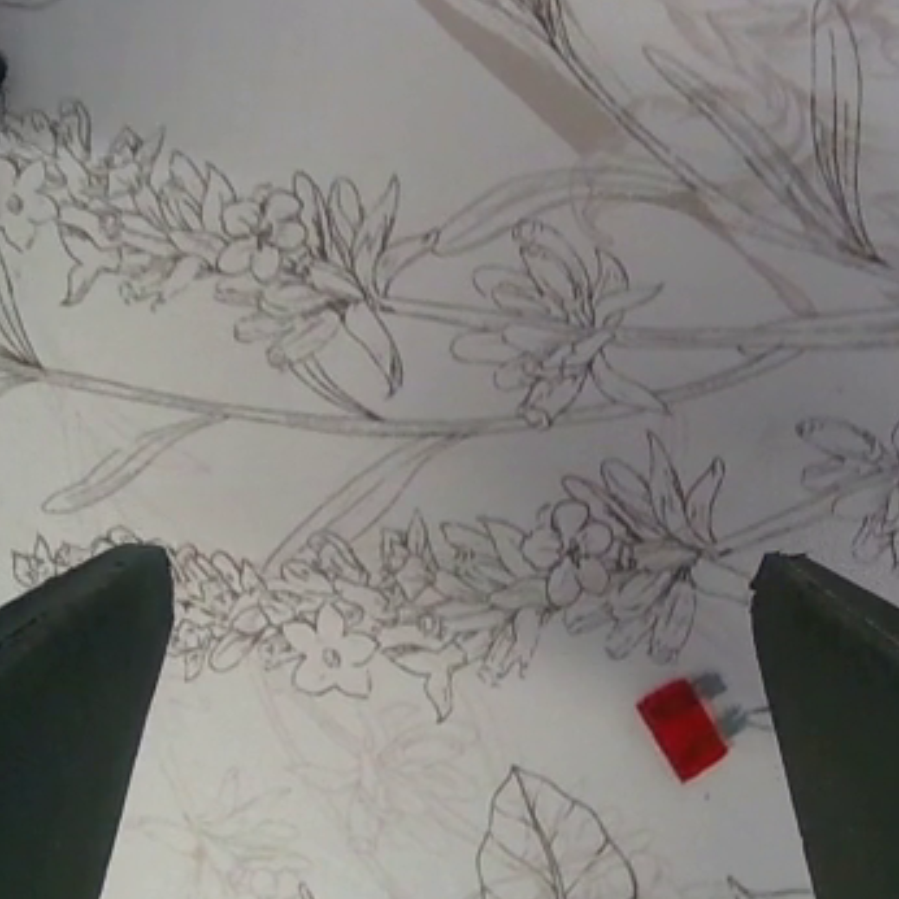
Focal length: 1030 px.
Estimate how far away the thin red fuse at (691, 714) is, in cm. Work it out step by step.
Actual size ≈ 1.8 cm
Edges: (670, 683), (721, 758)
Apparent size = √((721 − 670)² + (758 − 683)²) = 91 px
Depth = focal length × actual size / apparent size = 1030 × 1.8 / 91 = 20.4 cm
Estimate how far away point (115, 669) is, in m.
0.126
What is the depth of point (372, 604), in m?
0.224
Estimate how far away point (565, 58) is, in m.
0.235
